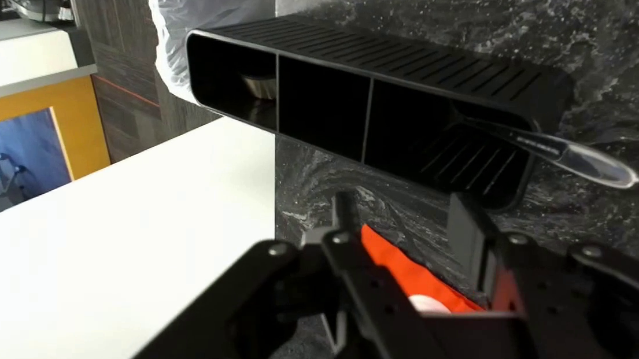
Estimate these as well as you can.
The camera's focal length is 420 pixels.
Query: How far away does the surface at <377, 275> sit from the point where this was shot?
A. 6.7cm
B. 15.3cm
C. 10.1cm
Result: C
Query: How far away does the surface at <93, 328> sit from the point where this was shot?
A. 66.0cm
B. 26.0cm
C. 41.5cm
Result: A
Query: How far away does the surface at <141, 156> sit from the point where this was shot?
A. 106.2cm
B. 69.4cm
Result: A
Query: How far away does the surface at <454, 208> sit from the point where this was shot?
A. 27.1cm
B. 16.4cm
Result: B
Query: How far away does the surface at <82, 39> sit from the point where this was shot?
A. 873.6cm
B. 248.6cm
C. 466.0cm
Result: B
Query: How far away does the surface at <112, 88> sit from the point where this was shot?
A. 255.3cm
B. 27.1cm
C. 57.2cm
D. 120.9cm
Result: A
